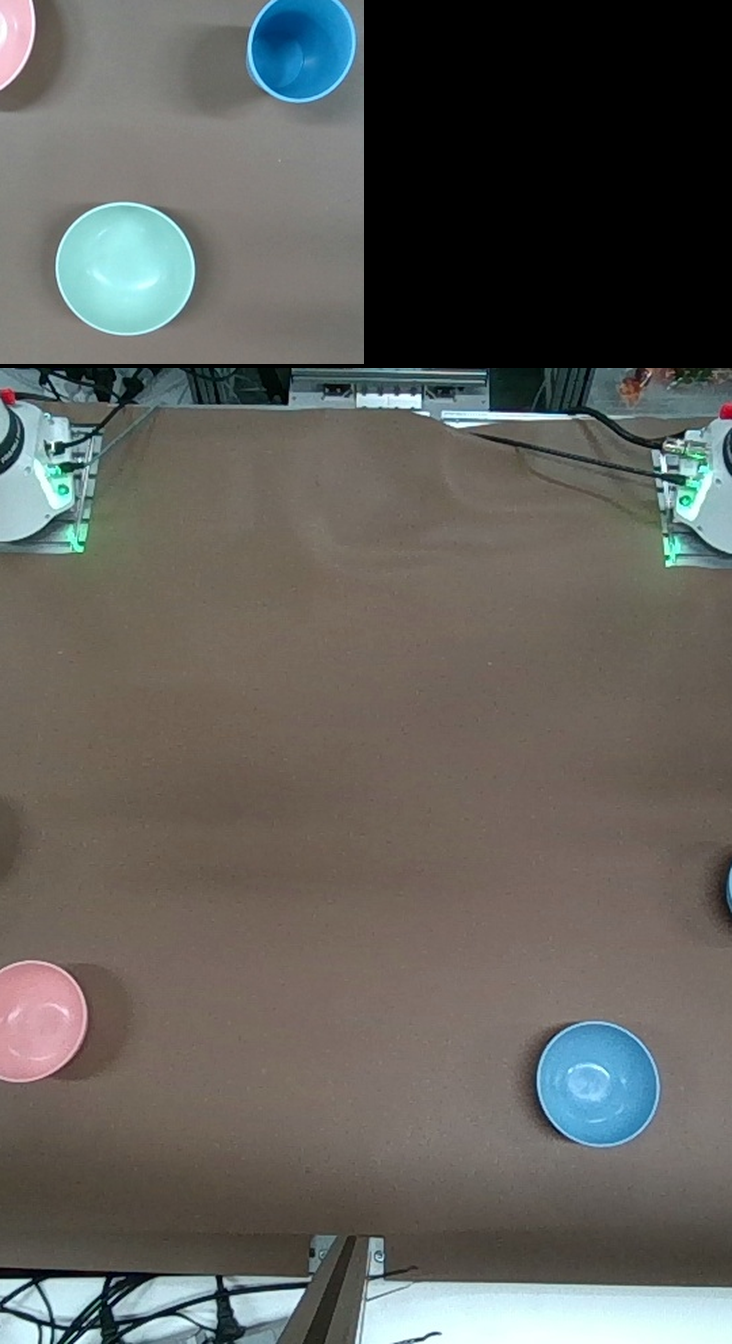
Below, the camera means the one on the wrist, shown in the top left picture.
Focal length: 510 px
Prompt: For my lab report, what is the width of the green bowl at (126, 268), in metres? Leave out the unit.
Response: 0.138

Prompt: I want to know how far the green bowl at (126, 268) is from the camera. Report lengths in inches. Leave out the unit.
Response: 21.4

